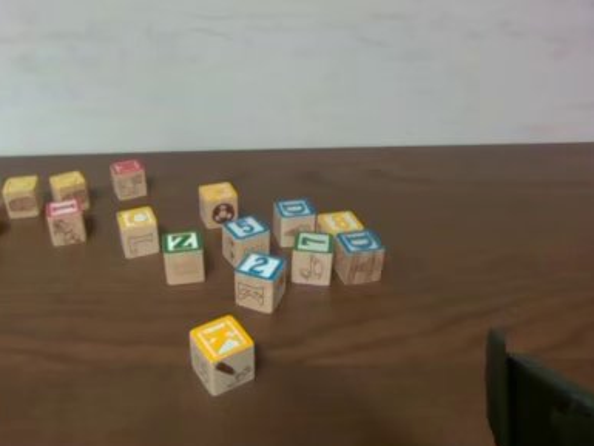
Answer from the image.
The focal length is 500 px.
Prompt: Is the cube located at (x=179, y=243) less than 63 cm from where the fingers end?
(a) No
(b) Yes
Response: b

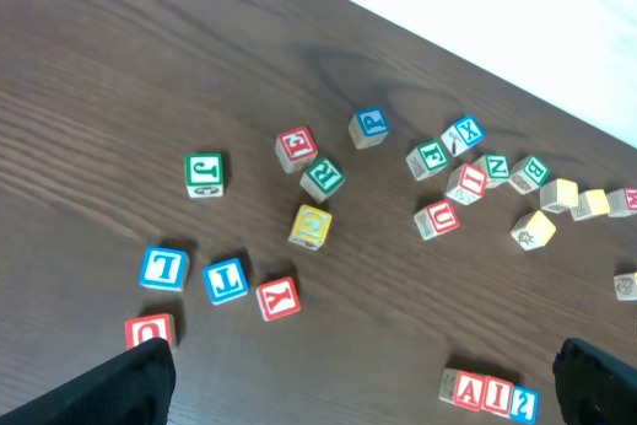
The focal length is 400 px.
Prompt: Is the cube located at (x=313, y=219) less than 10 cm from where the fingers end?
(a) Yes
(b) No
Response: b

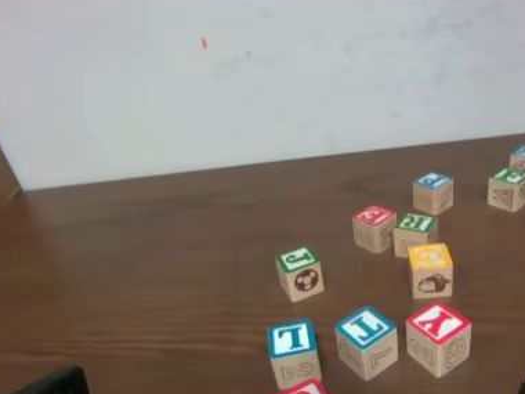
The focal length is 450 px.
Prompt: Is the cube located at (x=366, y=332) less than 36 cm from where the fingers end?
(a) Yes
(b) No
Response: a

